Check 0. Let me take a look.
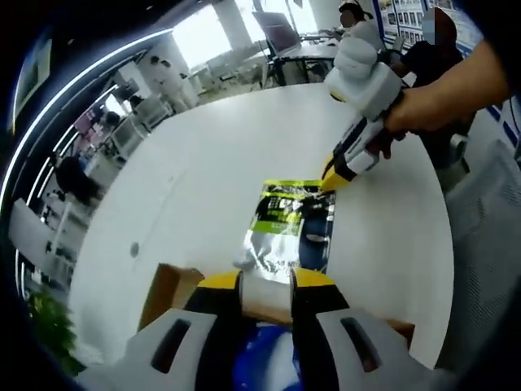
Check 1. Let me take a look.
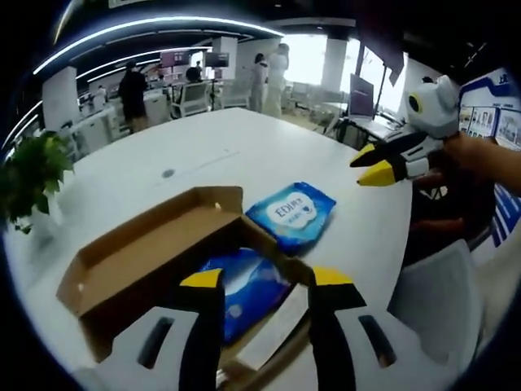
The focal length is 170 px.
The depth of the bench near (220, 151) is 55.6 centimetres.
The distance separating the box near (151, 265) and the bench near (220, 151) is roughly 45.9 centimetres.
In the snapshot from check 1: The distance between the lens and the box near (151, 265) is 15.9 centimetres.
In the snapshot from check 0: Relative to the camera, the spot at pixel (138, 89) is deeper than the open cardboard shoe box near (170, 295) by 206.6 centimetres.
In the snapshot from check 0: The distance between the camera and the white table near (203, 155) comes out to 42.7 centimetres.
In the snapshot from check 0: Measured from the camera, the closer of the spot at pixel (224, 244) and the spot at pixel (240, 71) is the spot at pixel (224, 244).
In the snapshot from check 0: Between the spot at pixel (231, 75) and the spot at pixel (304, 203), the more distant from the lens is the spot at pixel (231, 75).
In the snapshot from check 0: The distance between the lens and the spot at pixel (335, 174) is 21.0 centimetres.
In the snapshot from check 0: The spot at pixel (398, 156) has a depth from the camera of 25.0 centimetres.
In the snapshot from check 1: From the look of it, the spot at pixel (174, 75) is 230.6 centimetres from the camera.
